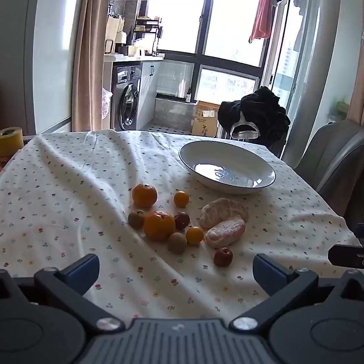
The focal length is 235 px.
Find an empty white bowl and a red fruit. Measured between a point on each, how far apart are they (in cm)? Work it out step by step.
Empty white bowl: pixel (230, 154), depth ≈ 54.1 cm
Red fruit: pixel (223, 257), depth ≈ 28.5 cm
Difference across the image ≈ 19.4 cm
Depth difference = 54.1 - 28.5 = 25.6 cm
Total distance = √(difference across the image² + depth difference²) = √(19.4² + 25.6²) = 32.1 cm
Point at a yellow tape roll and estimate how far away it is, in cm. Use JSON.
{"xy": [9, 140], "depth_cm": 43.0}
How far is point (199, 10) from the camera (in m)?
2.149
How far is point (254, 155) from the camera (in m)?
0.525
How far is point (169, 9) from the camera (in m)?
2.199
